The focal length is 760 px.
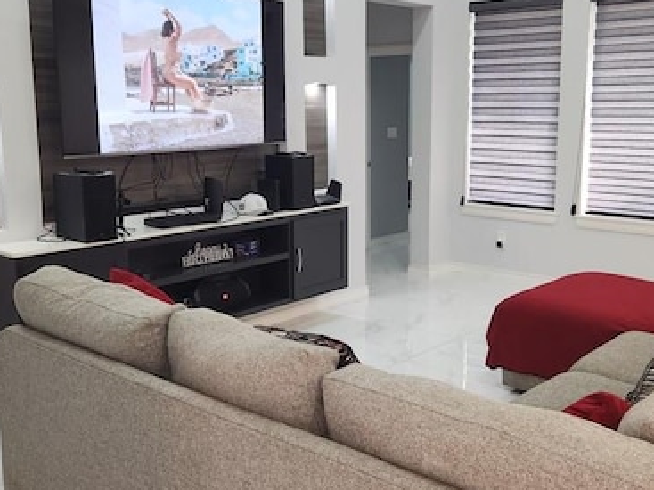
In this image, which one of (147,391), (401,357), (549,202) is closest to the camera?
(147,391)

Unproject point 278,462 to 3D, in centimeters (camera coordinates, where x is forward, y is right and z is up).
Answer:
(173, -11, -49)

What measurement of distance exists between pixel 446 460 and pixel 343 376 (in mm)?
347

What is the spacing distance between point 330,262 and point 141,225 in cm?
142

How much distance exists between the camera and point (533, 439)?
4.70ft

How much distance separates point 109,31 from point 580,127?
3711mm

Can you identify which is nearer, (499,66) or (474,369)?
(474,369)

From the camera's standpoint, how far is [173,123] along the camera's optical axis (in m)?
4.36

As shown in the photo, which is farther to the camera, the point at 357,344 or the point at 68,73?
the point at 357,344

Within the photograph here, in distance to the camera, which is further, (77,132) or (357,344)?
(357,344)

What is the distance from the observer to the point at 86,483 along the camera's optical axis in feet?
7.52

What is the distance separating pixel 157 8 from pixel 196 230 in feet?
4.14

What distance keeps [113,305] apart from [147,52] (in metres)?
2.28

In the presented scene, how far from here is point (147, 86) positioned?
13.8ft

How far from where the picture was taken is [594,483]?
132 centimetres

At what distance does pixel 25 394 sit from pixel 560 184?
470 centimetres

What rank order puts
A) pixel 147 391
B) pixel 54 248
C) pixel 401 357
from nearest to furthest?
pixel 147 391 < pixel 54 248 < pixel 401 357

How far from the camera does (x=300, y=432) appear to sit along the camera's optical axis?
5.76 ft

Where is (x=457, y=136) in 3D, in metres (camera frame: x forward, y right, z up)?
(6.64, 1.15, 0.96)

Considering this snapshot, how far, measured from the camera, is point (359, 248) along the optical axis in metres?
5.73

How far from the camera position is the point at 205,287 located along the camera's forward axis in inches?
177

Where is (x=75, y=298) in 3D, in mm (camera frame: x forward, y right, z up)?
(2391, -789, -167)

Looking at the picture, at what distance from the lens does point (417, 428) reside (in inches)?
61.6
